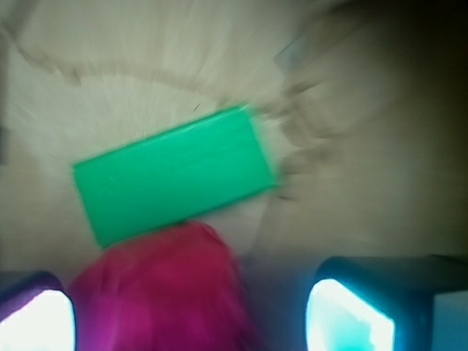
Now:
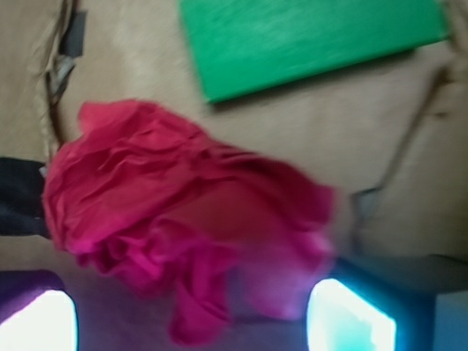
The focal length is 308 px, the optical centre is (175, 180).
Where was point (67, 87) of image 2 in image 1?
out of view
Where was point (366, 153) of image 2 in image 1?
[241, 238]
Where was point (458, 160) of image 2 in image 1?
[313, 237]
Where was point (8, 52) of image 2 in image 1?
out of view
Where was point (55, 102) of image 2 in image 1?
out of view
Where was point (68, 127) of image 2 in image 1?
out of view
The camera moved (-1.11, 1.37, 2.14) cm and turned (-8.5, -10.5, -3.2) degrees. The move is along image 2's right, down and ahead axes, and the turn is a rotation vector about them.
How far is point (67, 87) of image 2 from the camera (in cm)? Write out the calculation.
Same point in image 1: out of view, so can't triangulate
Estimated depth ≈ 9.4 cm
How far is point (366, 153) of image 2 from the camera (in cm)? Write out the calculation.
Same point in image 1: (241, 238)
Lens distortion: too large to triangulate
Estimated depth ≈ 8.3 cm
